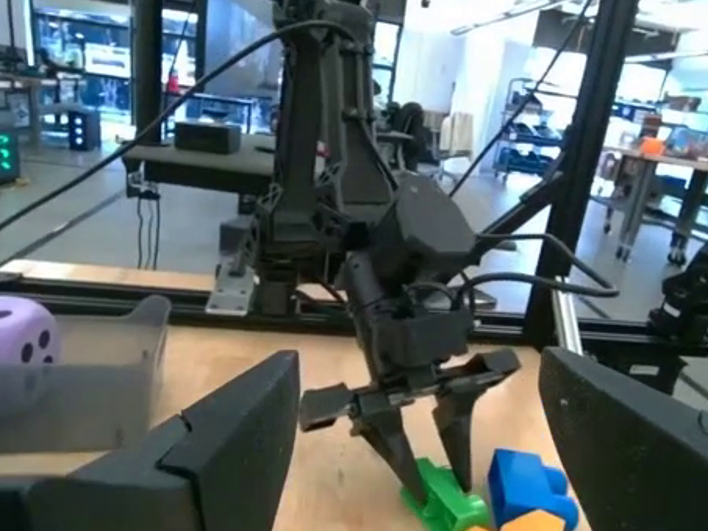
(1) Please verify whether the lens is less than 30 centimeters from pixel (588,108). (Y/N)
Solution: N.
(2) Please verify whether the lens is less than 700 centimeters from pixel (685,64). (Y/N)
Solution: Y.
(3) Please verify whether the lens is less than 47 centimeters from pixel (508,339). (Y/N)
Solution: N.
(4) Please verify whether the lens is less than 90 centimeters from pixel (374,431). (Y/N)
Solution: Y.
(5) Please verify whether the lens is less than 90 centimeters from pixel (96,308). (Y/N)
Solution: Y.
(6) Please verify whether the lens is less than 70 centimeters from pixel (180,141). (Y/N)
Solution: N.
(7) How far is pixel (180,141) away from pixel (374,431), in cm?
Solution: Roughly 82.0 centimeters.
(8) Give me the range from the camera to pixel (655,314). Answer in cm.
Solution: Roughly 75.8 centimeters.
